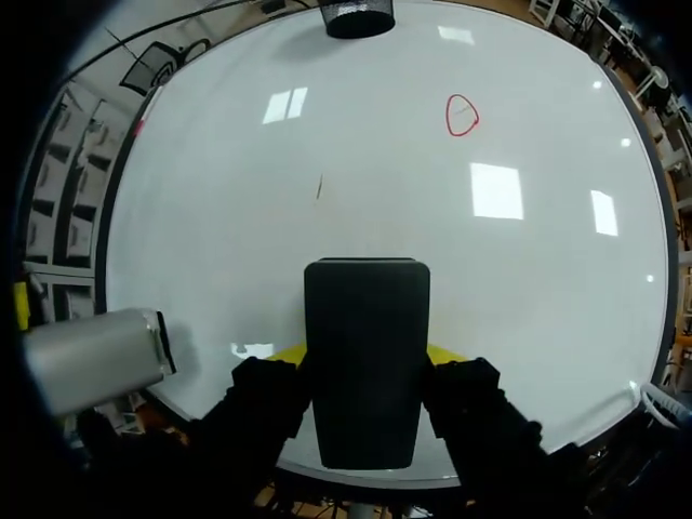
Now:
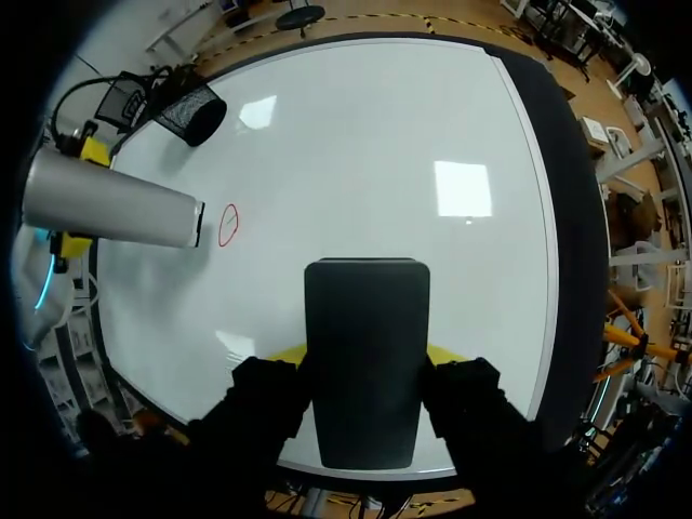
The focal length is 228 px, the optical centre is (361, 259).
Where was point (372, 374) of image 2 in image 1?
moved
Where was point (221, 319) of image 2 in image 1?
[459, 245]
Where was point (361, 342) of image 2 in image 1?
moved
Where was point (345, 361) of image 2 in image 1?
moved
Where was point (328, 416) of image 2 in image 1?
on the gripper
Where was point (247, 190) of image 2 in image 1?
[477, 89]
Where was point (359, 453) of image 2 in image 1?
on the gripper
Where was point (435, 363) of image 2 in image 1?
on the gripper
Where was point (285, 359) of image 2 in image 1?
on the gripper
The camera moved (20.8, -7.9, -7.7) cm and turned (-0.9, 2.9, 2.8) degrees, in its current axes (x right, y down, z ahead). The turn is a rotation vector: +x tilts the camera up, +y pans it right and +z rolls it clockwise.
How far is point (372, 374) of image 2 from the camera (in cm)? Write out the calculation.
Same point in image 1: it moved, so can't triangulate
Depth ≈ 8.7 cm
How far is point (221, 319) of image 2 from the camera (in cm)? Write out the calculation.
Same point in image 1: (459, 245)
Lens distortion: too large to triangulate
Depth ≈ 21.0 cm
